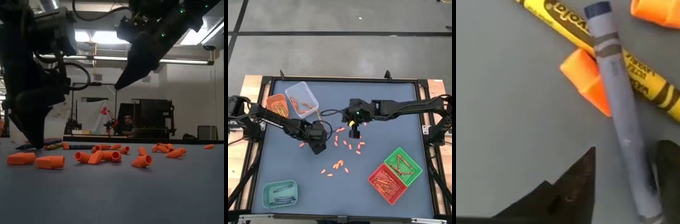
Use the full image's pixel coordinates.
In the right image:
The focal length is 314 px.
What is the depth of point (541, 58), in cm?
11.3
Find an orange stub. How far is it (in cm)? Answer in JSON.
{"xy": [585, 79], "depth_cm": 10.4}
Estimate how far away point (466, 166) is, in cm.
11.7
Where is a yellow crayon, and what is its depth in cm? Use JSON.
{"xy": [640, 77], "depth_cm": 10.3}
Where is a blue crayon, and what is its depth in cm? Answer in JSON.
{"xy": [624, 123], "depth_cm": 10.3}
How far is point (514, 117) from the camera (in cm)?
11.4
